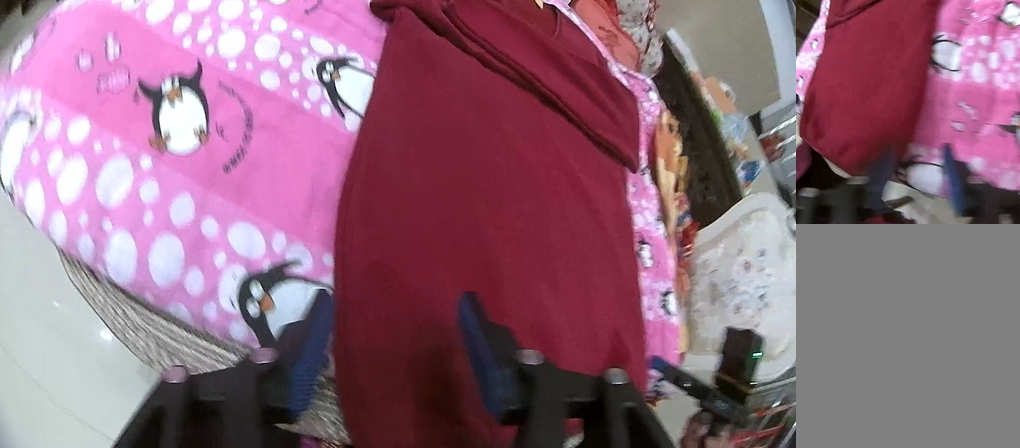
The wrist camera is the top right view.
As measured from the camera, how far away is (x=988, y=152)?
0.136 m

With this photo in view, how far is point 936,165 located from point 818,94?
0.844 ft

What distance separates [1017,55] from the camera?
0.428 ft

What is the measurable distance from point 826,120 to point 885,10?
202 mm

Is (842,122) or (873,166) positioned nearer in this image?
(873,166)

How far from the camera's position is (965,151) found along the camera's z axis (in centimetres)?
14.9

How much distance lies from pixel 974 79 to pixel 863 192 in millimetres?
134

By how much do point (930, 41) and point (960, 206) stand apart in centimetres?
17.0

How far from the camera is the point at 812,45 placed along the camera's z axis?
1.451 ft

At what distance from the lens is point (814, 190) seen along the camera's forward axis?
0.230ft

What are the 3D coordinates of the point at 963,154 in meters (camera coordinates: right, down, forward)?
(0.052, 0.041, 0.150)

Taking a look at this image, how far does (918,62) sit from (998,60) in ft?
0.279

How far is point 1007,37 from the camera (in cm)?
13.8

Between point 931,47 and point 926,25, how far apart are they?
3.0cm

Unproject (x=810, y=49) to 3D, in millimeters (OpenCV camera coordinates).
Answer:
(-308, -191, 440)

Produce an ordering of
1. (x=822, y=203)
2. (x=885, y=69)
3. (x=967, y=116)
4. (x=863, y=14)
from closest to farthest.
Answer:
(x=822, y=203) < (x=967, y=116) < (x=885, y=69) < (x=863, y=14)

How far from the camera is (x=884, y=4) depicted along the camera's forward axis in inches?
9.72

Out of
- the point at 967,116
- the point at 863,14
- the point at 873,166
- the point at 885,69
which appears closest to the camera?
the point at 873,166

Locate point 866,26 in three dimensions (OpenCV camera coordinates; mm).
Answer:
(-73, -147, 260)

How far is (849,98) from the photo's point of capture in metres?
0.228

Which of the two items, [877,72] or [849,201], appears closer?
[849,201]

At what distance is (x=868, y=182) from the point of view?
0.258 feet

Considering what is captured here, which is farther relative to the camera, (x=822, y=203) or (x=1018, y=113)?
(x=1018, y=113)
